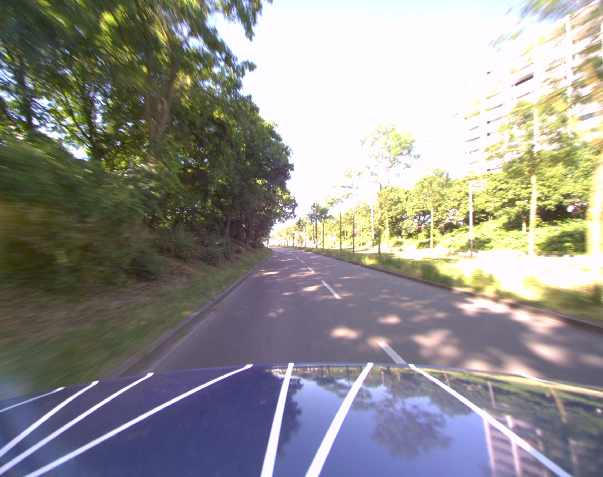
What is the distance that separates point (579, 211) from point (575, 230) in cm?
994

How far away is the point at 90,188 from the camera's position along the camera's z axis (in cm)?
490

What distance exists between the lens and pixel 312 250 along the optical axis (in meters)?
40.5

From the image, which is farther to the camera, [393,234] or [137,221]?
[393,234]

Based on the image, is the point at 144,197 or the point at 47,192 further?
the point at 144,197

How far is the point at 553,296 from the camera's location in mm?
5651

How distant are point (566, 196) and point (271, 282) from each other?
30.2 m

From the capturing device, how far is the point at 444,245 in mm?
36704

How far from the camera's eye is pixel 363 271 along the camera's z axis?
43.2ft

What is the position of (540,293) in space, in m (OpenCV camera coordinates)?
(5.63, 1.30, 5.76)

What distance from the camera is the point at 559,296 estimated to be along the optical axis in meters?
5.59

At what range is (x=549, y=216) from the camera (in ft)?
93.5

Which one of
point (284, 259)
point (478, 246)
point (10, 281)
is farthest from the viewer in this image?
point (478, 246)

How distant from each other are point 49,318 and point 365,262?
14061mm

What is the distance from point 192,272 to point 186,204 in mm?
3127

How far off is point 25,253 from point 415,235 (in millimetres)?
55880

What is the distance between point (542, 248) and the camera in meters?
24.0

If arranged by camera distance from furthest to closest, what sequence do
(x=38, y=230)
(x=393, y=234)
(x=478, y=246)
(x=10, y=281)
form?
(x=393, y=234) > (x=478, y=246) > (x=10, y=281) > (x=38, y=230)

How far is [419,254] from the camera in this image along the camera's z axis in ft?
80.7

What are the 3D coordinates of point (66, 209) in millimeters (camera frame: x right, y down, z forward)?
(-4556, -552, 4346)

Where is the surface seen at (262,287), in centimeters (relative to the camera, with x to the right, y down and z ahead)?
(-158, 192, 912)

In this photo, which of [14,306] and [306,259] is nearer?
[14,306]

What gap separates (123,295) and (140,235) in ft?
5.52
